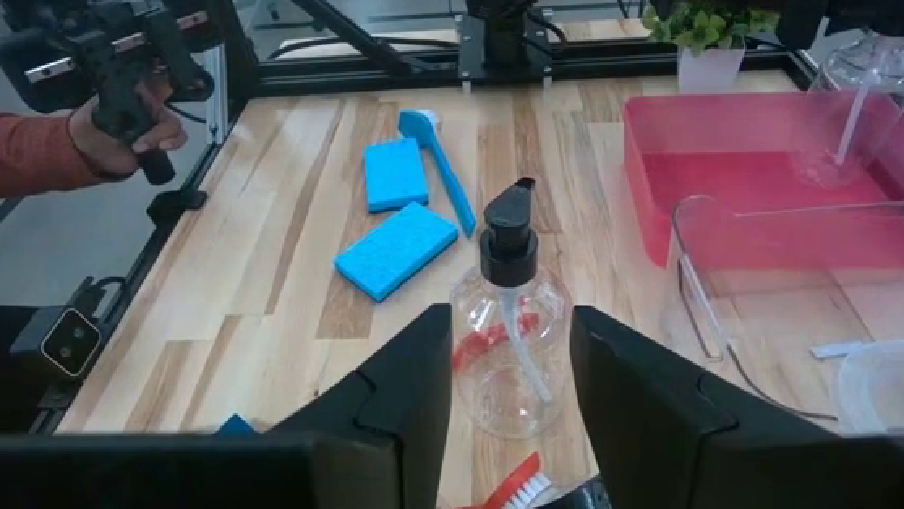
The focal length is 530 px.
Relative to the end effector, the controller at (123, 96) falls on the left.
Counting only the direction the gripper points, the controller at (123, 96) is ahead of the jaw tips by 11.8 in.
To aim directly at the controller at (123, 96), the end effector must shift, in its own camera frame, up.
